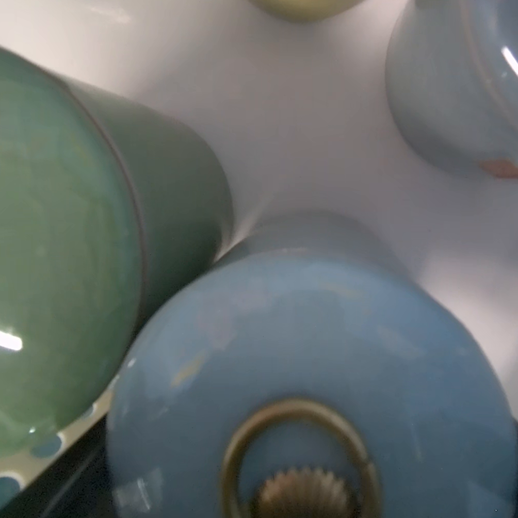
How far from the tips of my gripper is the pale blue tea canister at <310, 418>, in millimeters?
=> 47 millimeters.
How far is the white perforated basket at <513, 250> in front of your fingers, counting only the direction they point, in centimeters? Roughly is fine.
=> 6 centimeters.
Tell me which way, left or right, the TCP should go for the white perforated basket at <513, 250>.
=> Right.
